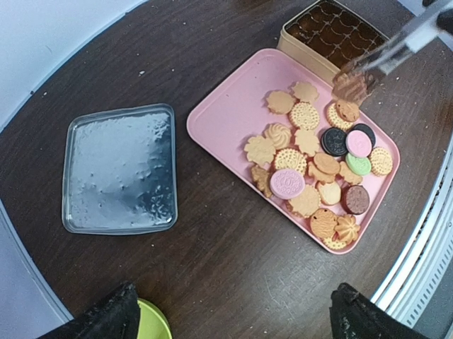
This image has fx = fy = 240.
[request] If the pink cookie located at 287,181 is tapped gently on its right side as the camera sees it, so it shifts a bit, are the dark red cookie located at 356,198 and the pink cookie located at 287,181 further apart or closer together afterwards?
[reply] further apart
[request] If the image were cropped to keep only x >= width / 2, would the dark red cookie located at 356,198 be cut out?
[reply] no
